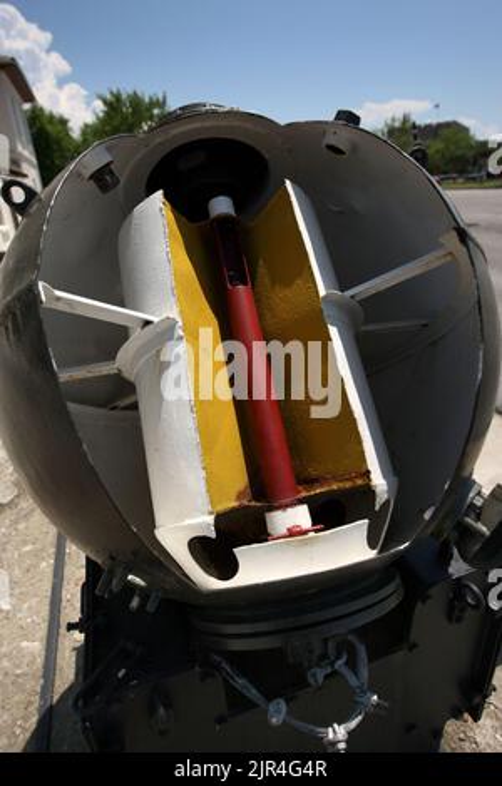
The distance between the lens and the white cylindrical fitting located at 286,519 is 1.31 m.
From the look of it, the red metal tube located at 256,368 is 1.43 m from the camera.
The camera depth at pixel 350,398 is 1.35 m.
From the lens, pixel 373,358 is about 1.60 m away.
